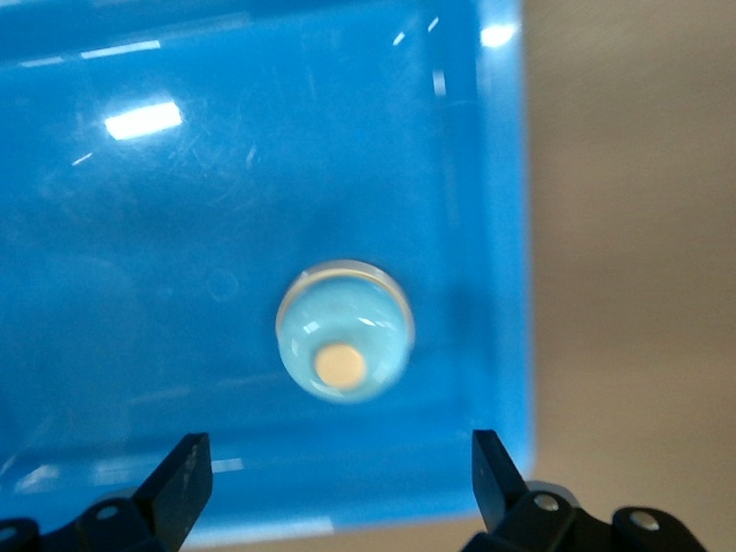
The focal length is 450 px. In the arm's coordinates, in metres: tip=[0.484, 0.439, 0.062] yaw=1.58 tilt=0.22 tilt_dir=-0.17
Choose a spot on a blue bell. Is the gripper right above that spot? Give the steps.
Blue bell: at (345, 343)
Spot straight below the gripper: (346, 398)
Gap right in the picture ≈ 0.000 m
Gap up in the picture ≈ 0.027 m
Picture right, in the arm's axes = (cos(yaw), sin(yaw)) = (cos(1.58), sin(1.58)) = (-0.009, 1.000)
Picture up, in the arm's axes = (-sin(yaw), cos(yaw)) = (-1.000, -0.009)
Move = gap right × picture right + gap up × picture up = 0.000 × (-0.009, 1.000) + 0.027 × (-1.000, -0.009) = (-0.027, 0.000) m
New position = tip + move = (0.484, 0.439) + (-0.027, 0.000) = (0.457, 0.439) m
Distance to move = √((-0.027)² + 0.000²) = 0.027 m
Lined up (within 0.02 m)? 0.027 ≥ 0.02, so no
